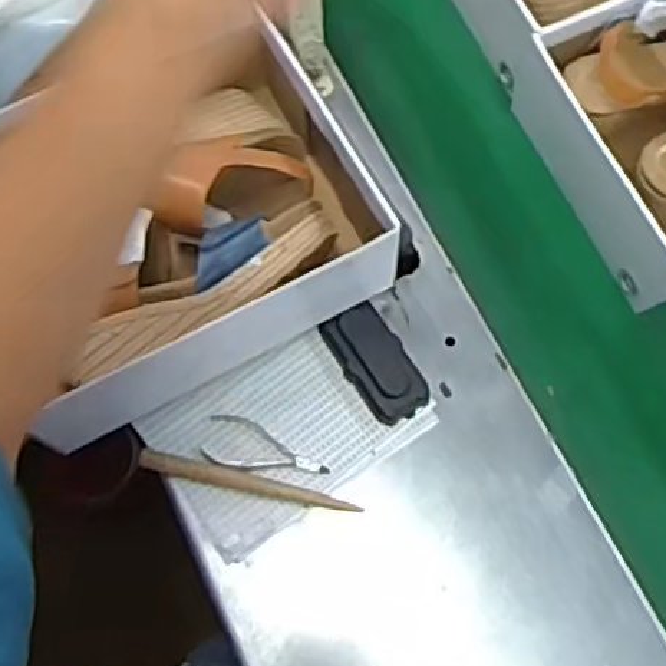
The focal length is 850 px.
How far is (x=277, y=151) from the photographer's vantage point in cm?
70.5

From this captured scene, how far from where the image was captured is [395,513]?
0.672 meters

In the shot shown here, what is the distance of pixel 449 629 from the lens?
0.645 metres

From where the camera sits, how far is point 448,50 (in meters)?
0.841

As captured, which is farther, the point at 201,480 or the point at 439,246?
the point at 439,246

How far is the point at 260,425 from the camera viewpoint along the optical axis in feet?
2.287

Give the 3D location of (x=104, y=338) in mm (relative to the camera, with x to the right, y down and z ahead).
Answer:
(-170, 4, 635)

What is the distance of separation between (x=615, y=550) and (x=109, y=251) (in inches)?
18.83

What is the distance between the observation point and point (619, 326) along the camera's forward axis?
2.376 feet

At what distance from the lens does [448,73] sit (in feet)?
2.725

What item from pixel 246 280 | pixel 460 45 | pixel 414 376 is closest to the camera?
pixel 246 280

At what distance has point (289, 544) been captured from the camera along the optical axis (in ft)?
2.175

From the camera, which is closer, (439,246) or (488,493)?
(488,493)

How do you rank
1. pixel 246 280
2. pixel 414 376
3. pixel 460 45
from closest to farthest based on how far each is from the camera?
1. pixel 246 280
2. pixel 414 376
3. pixel 460 45

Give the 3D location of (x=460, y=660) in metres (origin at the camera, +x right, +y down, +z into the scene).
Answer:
(0.095, 0.246, 0.638)

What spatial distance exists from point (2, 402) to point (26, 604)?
8.3 cm

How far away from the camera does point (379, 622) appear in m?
0.647

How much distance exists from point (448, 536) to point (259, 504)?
0.496 ft

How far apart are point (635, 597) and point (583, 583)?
41 millimetres

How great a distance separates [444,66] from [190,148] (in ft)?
1.016

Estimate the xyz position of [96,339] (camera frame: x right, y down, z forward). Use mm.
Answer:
(-175, 5, 635)

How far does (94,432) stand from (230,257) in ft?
0.588
